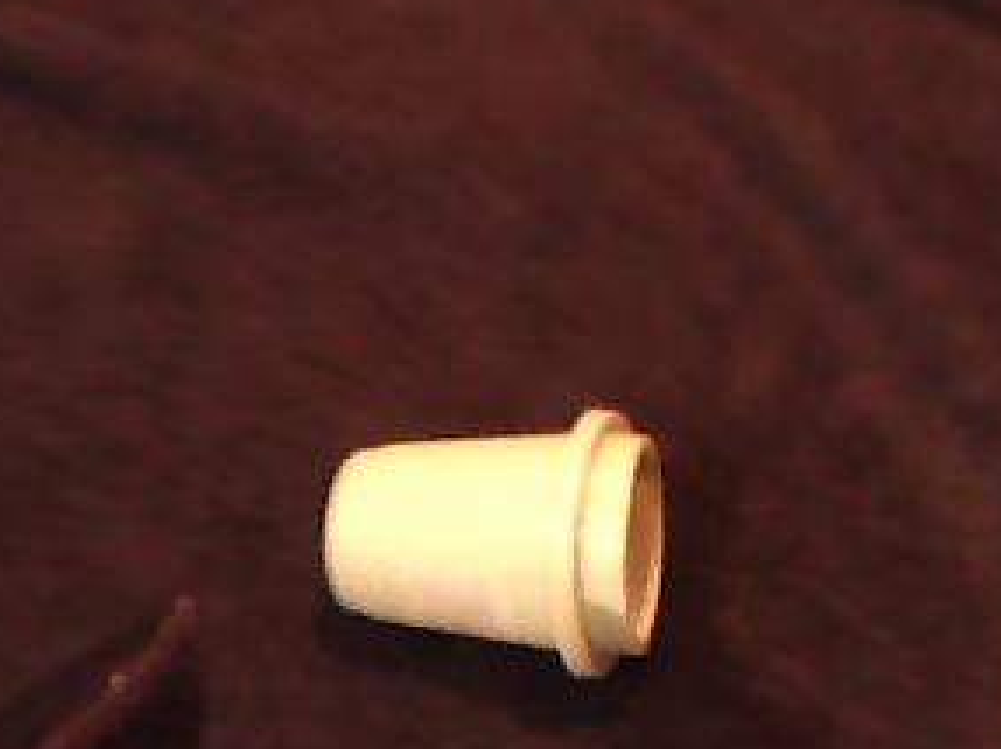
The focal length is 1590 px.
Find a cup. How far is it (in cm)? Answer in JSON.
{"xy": [502, 540], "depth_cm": 21.2}
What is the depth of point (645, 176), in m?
0.31
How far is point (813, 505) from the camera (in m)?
0.25
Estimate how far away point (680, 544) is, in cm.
24.2
